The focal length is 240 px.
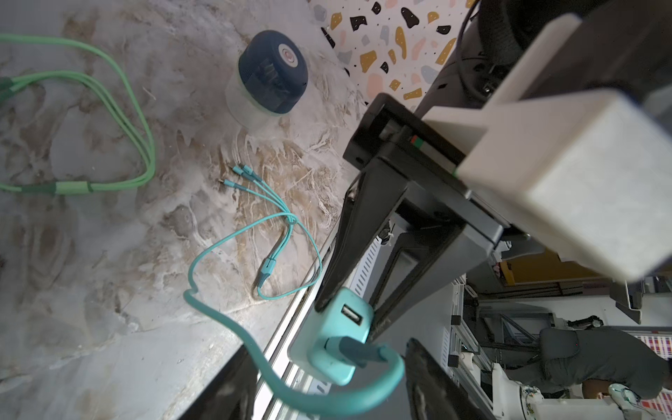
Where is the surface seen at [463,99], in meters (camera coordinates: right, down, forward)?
(0.075, -0.063, 0.133)

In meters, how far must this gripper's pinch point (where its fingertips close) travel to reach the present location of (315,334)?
0.02

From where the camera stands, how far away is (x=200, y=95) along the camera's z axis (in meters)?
0.33

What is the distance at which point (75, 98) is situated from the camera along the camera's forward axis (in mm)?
236

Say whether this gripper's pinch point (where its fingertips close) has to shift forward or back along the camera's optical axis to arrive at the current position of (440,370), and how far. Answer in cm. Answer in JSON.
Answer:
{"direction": "back", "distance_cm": 2.1}

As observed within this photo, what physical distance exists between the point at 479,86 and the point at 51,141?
0.35m

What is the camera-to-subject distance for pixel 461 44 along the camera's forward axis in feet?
0.51

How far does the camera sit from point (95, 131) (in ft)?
0.79

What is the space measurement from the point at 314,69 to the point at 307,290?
1.496 ft

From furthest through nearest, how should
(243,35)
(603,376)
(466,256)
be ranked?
(603,376) → (243,35) → (466,256)

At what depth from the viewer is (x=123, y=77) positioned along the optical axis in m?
0.27

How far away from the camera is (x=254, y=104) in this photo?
12.82 inches

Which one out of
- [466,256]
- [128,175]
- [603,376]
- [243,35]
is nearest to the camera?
[466,256]

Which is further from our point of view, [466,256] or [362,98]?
[362,98]

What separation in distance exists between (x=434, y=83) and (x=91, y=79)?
0.33 meters

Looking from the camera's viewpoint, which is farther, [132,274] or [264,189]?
[264,189]

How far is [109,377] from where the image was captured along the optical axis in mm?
207

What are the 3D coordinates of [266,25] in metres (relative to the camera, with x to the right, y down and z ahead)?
(-0.129, -0.355, 0.462)

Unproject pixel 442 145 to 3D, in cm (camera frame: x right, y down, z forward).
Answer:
(5.5, -3.4, 11.6)

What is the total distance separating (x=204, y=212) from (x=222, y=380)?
264mm

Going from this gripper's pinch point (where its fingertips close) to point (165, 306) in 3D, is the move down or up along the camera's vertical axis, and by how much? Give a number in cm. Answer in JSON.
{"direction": "down", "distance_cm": 3.6}

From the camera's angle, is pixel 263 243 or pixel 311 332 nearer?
pixel 311 332

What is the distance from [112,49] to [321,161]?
12.54 inches

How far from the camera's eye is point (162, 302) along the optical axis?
0.807ft

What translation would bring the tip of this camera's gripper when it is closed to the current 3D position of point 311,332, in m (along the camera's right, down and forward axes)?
(-0.011, 0.004, 0.026)

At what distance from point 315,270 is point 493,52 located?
13.37 inches

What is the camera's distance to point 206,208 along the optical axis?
300 mm
